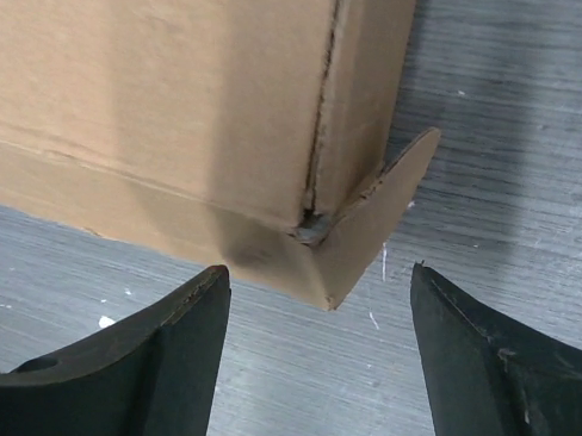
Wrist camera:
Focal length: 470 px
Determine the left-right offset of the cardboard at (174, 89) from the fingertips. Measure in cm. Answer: 3.3 to the left
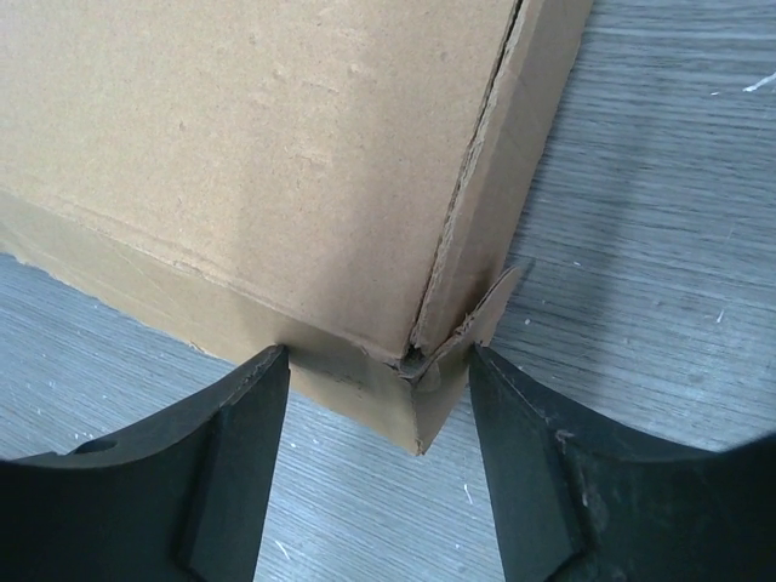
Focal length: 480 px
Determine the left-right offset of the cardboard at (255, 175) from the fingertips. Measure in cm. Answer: 3.2 to the left
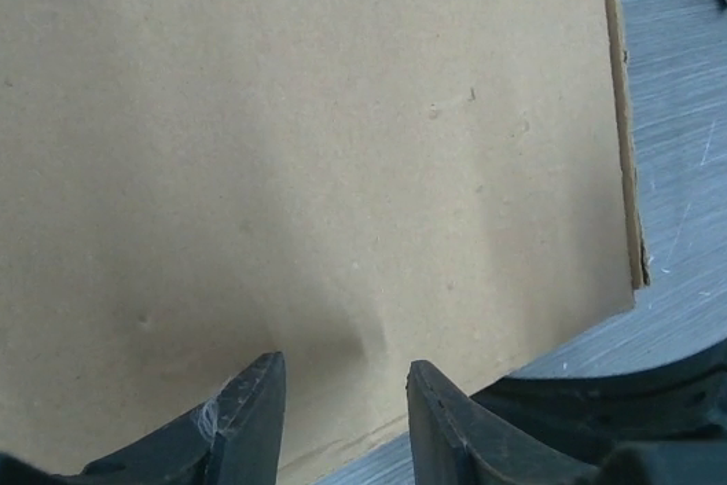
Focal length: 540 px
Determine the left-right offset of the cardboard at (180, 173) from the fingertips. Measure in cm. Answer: 4.3 to the left
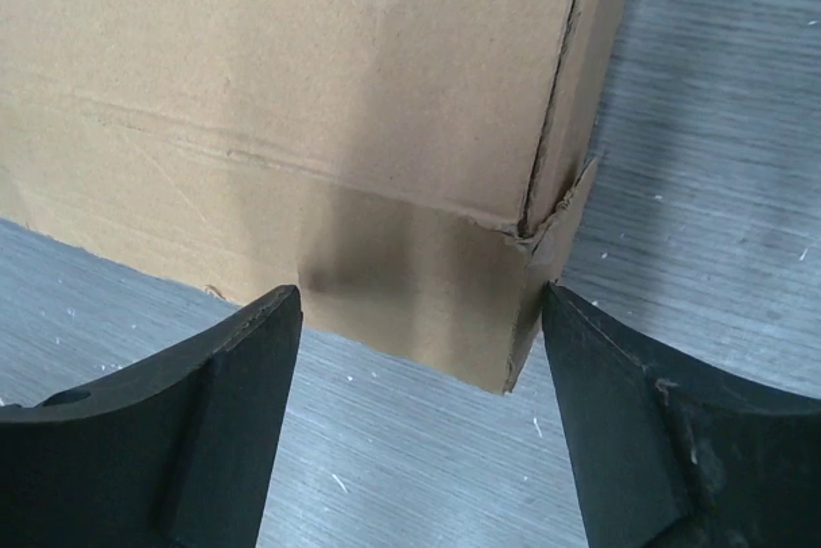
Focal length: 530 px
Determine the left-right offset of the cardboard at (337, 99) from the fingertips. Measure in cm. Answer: 1.9 to the left
